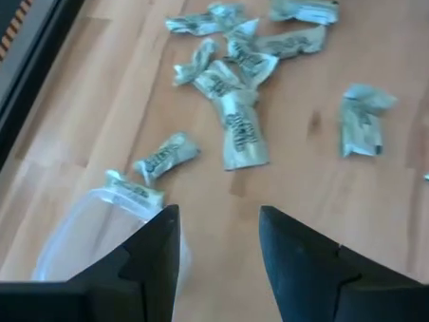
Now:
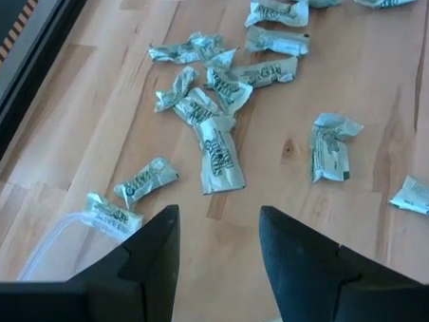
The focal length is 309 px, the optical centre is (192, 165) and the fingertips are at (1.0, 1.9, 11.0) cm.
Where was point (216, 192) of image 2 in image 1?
[239, 168]
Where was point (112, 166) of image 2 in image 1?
[130, 143]
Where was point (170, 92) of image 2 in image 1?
[189, 65]
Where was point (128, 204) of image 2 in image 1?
[148, 181]
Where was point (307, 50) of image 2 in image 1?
[335, 18]
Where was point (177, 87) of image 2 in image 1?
[197, 60]
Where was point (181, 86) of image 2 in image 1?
[201, 59]
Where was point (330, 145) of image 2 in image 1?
[361, 118]
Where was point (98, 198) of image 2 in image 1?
[117, 174]
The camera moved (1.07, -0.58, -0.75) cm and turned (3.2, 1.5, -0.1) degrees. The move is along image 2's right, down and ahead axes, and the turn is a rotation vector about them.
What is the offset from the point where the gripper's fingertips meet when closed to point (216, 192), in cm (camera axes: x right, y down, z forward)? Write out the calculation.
In image 1: (239, 168)
Lens distortion: small
Corrected for the turn = (239, 168) rotated by (-3.2, -1.5, 0.1) degrees = (231, 185)
Parallax in x = 231 - 216 = 15 px
Pixels from centre = 231 - 192 = 39 px
Depth = (focal length * move right - pixels from centre * move ahead) / parallax = (309 * 1.07 - 39 * (-0.75)) / 15 = (330.63 - (-29.25)) / 15 = 359.88 / 15 = 24.0 cm
Right of the camera = (x - centre x) * depth / focal length = (216 - 192) * 24.0 / 309 = 1.9 cm
Down from the camera = (y - centre y) * depth / focal length = (192 - 165) * 24.0 / 309 = 2.1 cm
From the fingertips = (right, down, depth) - fingertips = (1.9, 2.1, 24.0) - (1.0, 1.9, 11.0) = (0.9, 0.2, 13.0) cm
Would closing now pinch that exact spot? no
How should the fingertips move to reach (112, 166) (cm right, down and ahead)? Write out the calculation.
In image 1: (130, 143)
Lens distortion: small
Corrected for the turn = (130, 143) rotated by (-3.2, -1.5, 0.1) degrees = (122, 160)
Parallax in x = 122 - 112 = 10 px
Pixels from centre = 122 - 192 = -70 px
Depth = (focal length * move right - pixels from centre * move ahead) / parallax = (309 * 1.07 - (-70) * (-0.75)) / 10 = (330.63 - 52.5) / 10 = 278.13 / 10 = 27.8 cm
Right of the camera = (x - centre x) * depth / focal length = (112 - 192) * 27.8 / 309 = -7.2 cm
Down from the camera = (y - centre y) * depth / focal length = (166 - 165) * 27.8 / 309 = 0.1 cm
From the fingertips = (right, down, depth) - fingertips = (-7.2, 0.1, 27.8) - (1.0, 1.9, 11.0) = (-8.2, -1.8, 16.8) cm
Would closing now pinch that exact spot? no
